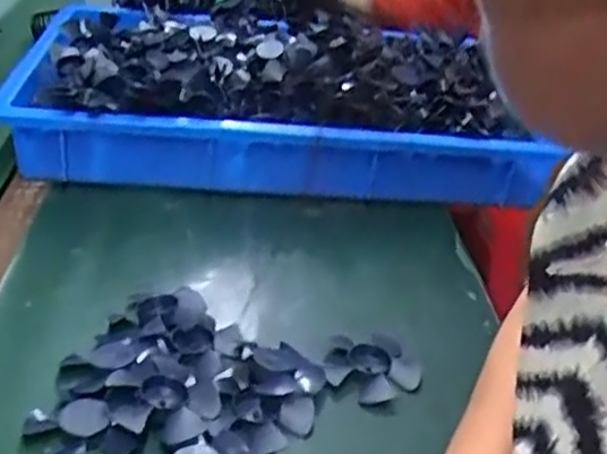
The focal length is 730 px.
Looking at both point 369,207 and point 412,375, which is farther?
point 369,207

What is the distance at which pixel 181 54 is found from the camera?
769 mm

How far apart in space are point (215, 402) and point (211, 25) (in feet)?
1.665

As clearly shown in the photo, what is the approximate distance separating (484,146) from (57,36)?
1.531 ft

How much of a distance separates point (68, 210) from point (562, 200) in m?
0.480

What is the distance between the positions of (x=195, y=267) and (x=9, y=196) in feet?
0.637

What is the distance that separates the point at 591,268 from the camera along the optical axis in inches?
12.33

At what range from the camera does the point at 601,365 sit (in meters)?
0.293

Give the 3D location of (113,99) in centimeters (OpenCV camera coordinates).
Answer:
(-17.3, -11.7, 66.1)

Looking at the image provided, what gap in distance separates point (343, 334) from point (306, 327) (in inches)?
1.16

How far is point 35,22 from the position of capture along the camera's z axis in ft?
3.512

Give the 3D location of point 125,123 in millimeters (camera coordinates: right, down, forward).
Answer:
(-164, -95, 667)

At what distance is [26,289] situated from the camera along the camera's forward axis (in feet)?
1.780

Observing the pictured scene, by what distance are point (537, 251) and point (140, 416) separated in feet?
0.839

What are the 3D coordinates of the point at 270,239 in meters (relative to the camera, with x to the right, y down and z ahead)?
(-0.031, 0.012, 0.681)

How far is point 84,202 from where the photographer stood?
2.266 ft

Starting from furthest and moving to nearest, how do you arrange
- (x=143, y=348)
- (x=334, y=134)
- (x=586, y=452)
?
(x=334, y=134), (x=143, y=348), (x=586, y=452)

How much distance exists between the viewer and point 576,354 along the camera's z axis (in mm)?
321

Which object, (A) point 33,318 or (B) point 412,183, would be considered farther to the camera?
(B) point 412,183

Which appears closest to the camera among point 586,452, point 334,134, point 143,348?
point 586,452

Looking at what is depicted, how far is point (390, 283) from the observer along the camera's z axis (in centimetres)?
62.1

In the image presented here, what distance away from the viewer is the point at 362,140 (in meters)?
0.717

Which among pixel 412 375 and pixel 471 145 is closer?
pixel 412 375
